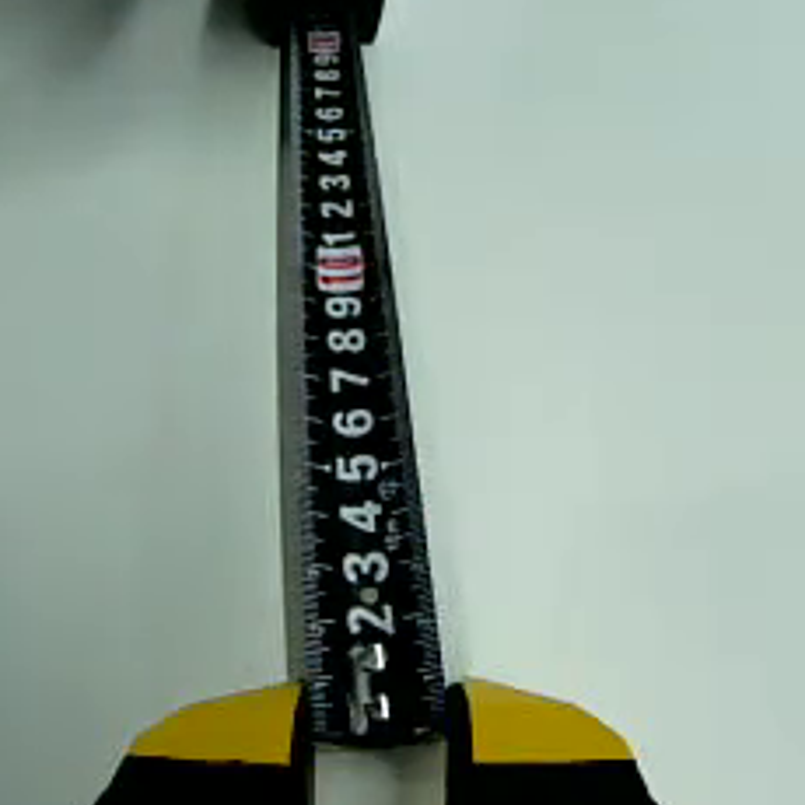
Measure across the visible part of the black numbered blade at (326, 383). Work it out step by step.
True span ≈ 2.4 cm
Edges: (284, 389), (403, 375)
Span in pixels = sqrt((403 - 284)^2 + (389 - 375)^2) = 120 px
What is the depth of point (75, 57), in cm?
25.0
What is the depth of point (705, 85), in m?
0.246
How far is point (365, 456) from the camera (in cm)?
13.9
